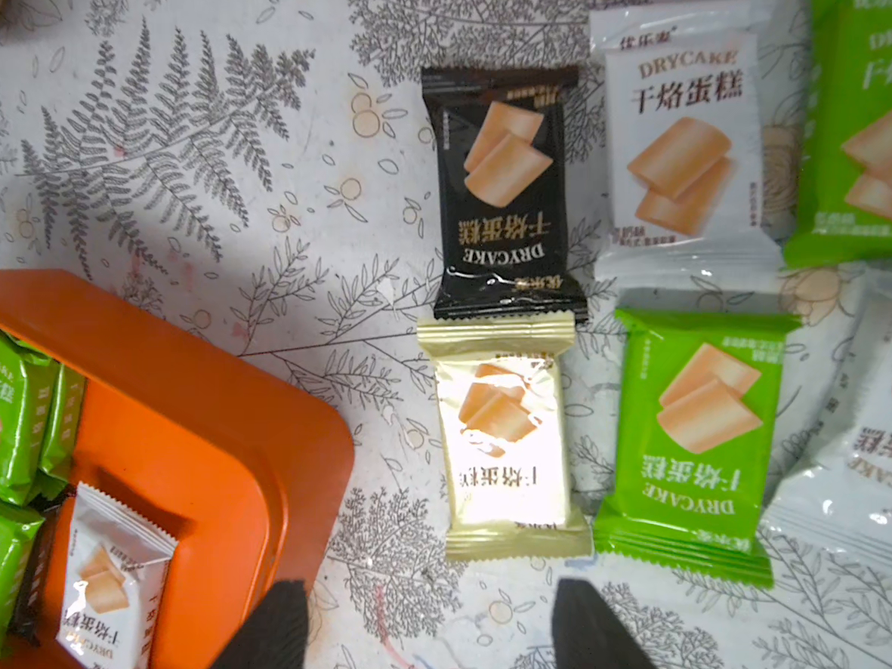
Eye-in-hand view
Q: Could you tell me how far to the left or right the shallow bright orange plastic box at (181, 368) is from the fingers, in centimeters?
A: 9.6 centimeters left.
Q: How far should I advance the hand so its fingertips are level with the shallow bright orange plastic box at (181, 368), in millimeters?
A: 101 millimeters in the pointing direction.
